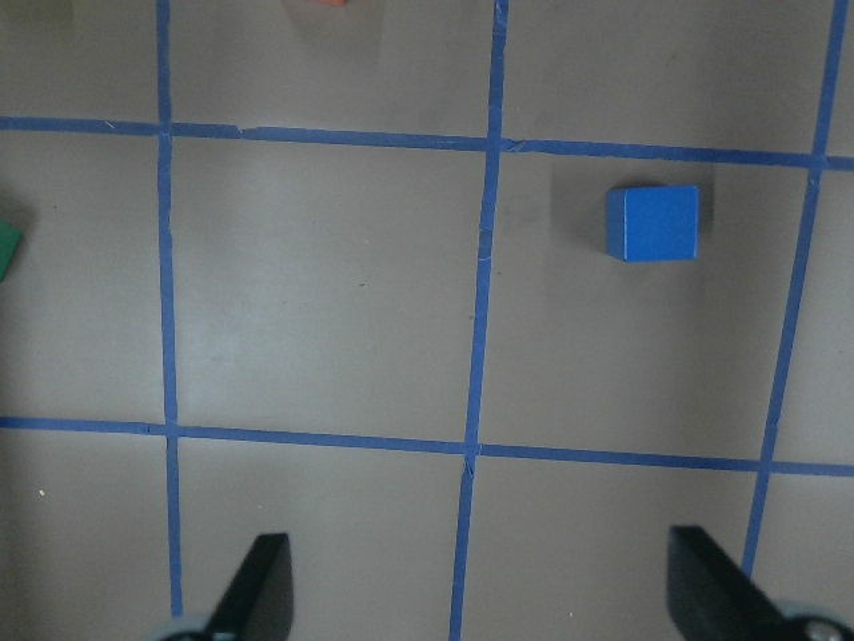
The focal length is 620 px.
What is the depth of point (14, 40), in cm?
45.0
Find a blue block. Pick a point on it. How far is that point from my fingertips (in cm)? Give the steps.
Where the fingertips would meet: at (475, 545), depth ≈ 16.0 cm
Blue block: at (654, 221), depth ≈ 41.1 cm
Forward = object depth − fingertip depth = 41.1 − 16.0 = 25.1 cm
Right of the fingertips ≈ 13.8 cm
Down from the fingertips ≈ -12.5 cm
Total distance = √(forward² + right² + down²) = √(25.1² + 13.8² + (-12.5)²) = 31.3 cm
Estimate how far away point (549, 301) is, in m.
0.475
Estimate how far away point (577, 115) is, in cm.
44.7
